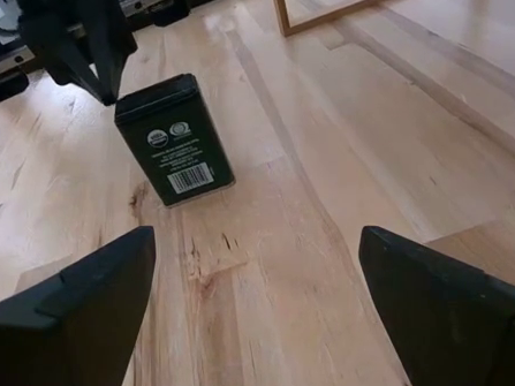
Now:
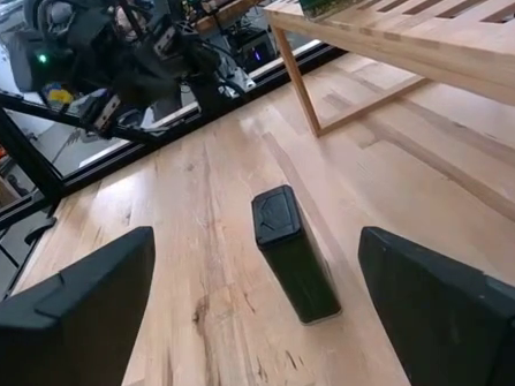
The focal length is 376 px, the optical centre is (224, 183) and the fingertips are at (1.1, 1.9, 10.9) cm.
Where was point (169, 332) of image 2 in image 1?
[104, 214]
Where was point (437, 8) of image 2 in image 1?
out of view
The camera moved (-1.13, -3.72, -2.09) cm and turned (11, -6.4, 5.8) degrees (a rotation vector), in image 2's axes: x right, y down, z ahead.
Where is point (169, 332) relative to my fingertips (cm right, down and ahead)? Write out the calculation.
In image 1: (104, 214)
Lens distortion: small
Corrected for the turn = (104, 214) rotated by (-11, 6.4, -5.8) degrees = (153, 297)
Disparity in y = 297 - 332 = -35 px
Pixels from centre = 297 - 183 = 114 px
Depth = (focal length * move down - pixels from centre * move ahead) / disparity = (376 * (-3.72) - 114 * (-2.09)) / (-35) = (-1398.72 - (-238.26)) / (-35) = -1160.46 / (-35) = 33.2 cm
Right of the camera = (x - centre x) * depth / focal length = (169 - 224) * 33.2 / 376 = -4.9 cm
Down from the camera = (y - centre y) * depth / focal length = (332 - 183) * 33.2 / 376 = 13.2 cm
Offset = (right, down, depth) - fingertips = (-4.9, 13.2, 33.2) - (1.1, 1.9, 10.9) = (-6.0, 11.3, 22.3) cm
If I closed now, would that point be between the fingertips? no
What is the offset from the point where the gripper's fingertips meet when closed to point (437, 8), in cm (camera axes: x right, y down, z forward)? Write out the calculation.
In image 1: out of view, so can't triangulate
Depth by eye ≈ 17.0 cm
Right of the camera = (x - centre x) * depth / focal length = (437 - 224) * 17.0 / 376 = 9.6 cm
Down from the camera = (y - centre y) * depth / focal length = (8 - 183) * 17.0 / 376 = -7.9 cm
Offset = (right, down, depth) - fingertips = (9.6, -7.9, 17.0) - (1.1, 1.9, 10.9) = (8.5, -9.8, 6.1) cm
If I closed now, would that point be between the fingertips? no
